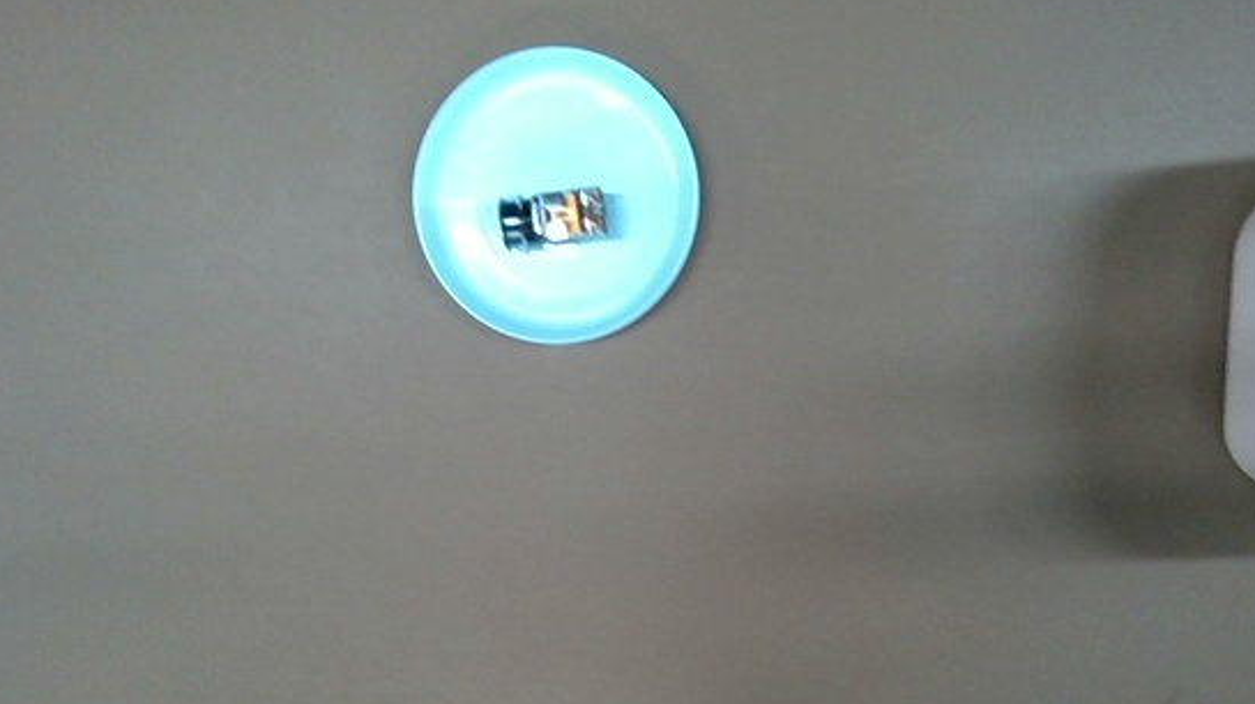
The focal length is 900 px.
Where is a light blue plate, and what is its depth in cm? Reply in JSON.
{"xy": [618, 279], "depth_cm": 59.2}
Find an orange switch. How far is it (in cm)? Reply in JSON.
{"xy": [560, 217], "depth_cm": 56.6}
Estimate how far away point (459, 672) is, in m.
0.659
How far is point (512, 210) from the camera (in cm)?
57.2
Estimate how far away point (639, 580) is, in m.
0.635
